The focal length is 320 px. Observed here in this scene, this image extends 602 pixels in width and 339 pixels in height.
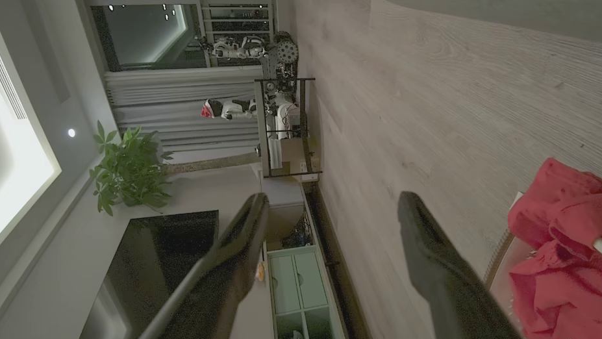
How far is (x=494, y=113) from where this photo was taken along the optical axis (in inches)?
23.63

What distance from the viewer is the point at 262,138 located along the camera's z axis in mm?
2424

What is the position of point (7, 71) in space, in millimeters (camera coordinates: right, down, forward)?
(-2525, -852, 2885)

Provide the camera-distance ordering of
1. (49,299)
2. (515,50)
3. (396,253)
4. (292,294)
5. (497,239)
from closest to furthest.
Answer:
(515,50) < (497,239) < (396,253) < (292,294) < (49,299)

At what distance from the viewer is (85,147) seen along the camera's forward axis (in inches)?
155.01

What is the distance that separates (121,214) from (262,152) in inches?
62.48

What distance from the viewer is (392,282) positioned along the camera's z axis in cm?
131.2

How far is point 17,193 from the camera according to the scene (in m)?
3.089

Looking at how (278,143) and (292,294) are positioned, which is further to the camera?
(278,143)

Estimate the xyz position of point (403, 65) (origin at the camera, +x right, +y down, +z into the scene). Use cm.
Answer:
(32.0, -32.2, 96.1)

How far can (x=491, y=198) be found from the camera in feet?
2.117

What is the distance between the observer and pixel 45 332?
88.02 inches

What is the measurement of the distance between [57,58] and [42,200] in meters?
1.536

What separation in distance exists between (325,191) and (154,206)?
168.7cm

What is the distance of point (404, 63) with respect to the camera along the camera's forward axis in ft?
3.114

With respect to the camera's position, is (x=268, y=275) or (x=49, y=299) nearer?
(x=268, y=275)

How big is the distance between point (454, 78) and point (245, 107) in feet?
9.799

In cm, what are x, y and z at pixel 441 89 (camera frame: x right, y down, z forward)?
(35.4, -19.9, 76.9)

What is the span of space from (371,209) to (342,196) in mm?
538

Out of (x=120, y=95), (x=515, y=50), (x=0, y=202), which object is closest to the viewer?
(x=515, y=50)

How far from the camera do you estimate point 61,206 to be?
334.5cm

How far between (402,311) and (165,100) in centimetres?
347.3

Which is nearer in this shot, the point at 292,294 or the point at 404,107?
the point at 404,107
